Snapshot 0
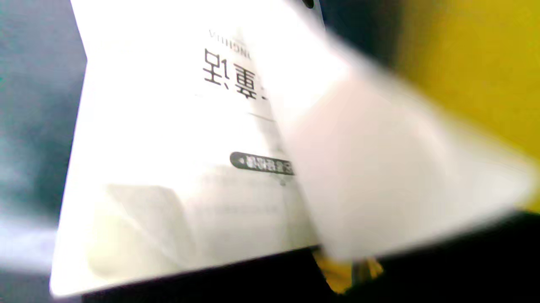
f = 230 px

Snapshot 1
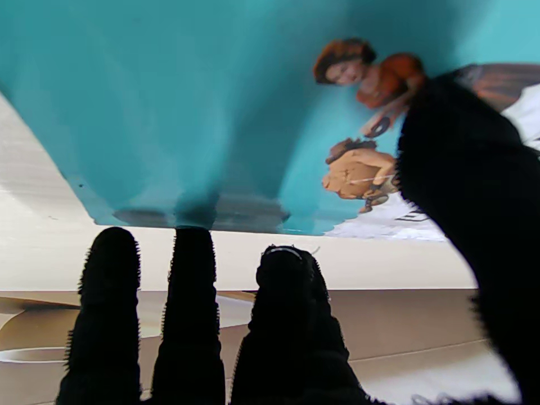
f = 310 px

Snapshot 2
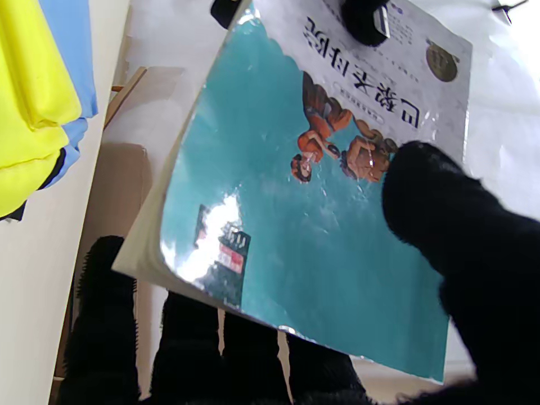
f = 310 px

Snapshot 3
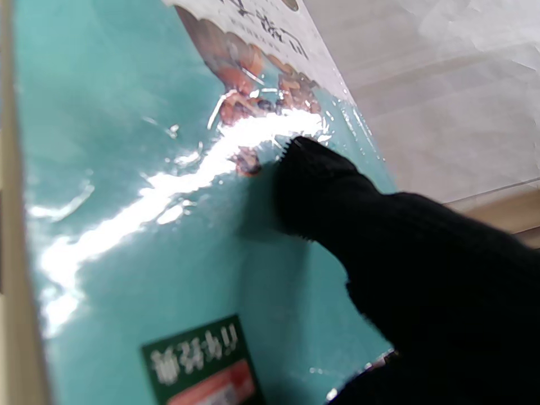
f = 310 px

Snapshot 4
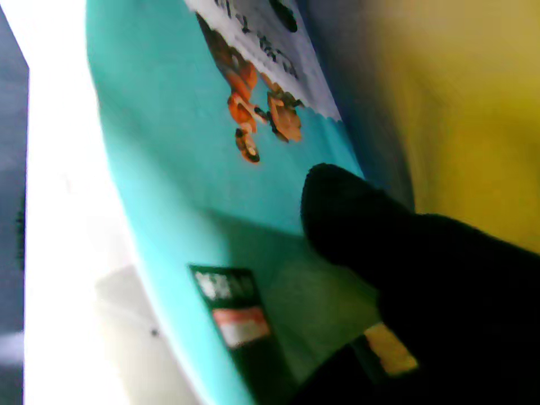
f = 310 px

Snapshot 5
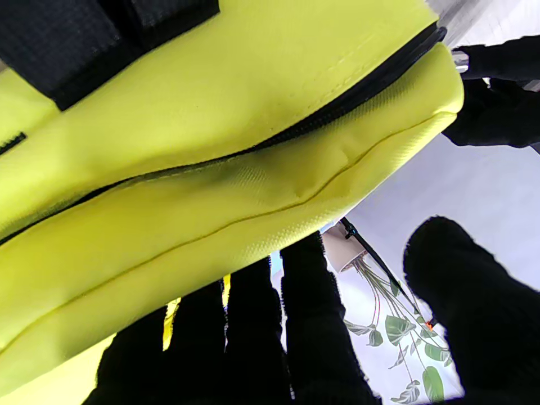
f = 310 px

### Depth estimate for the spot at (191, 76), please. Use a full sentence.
The distance from the camera to the spot at (191, 76) comes out to 8.8 centimeters.

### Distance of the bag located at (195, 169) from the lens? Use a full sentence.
The bag located at (195, 169) appears at a camera distance of 8.8 centimeters.

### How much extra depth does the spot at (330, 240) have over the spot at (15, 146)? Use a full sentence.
The range offset of the spot at (330, 240) beyond the spot at (15, 146) is 90.6 centimeters.

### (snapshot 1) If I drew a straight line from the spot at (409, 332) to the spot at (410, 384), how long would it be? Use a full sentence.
The distance separating the spot at (409, 332) and the spot at (410, 384) is roughly 6.6 centimeters.

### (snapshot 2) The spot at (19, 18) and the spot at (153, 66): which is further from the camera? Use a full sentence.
Looking at the spot at (19, 18) and the spot at (153, 66), the one further back is the spot at (153, 66).

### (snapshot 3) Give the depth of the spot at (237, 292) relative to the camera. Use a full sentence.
The distance between the lens and the spot at (237, 292) is 8.2 centimeters.

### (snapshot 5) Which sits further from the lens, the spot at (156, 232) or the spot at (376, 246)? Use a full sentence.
Between the spot at (376, 246) and the spot at (156, 232), the object deeper in the scene is the spot at (376, 246).

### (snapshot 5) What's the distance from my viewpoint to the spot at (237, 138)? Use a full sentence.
The estimated depth of the spot at (237, 138) from the camera is 9.3 centimeters.

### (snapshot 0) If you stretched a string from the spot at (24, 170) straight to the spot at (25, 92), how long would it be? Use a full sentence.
The estimated distance from the spot at (25, 92) to the spot at (24, 170) is 3.4 centimeters.

